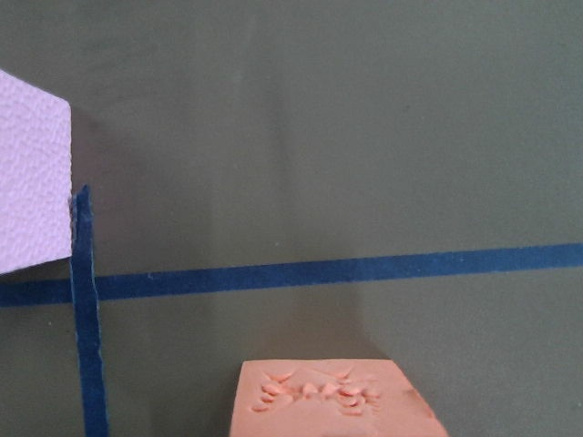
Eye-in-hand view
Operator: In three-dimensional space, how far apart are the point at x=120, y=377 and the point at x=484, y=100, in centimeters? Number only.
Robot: 18.3
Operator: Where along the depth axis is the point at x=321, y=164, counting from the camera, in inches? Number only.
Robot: 6.7
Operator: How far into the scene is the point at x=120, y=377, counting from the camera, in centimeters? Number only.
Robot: 16.8
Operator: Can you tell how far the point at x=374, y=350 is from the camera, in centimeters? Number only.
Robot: 17.3
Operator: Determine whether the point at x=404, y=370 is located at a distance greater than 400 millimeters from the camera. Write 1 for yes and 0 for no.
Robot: 0
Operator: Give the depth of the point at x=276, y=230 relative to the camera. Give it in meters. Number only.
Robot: 0.169
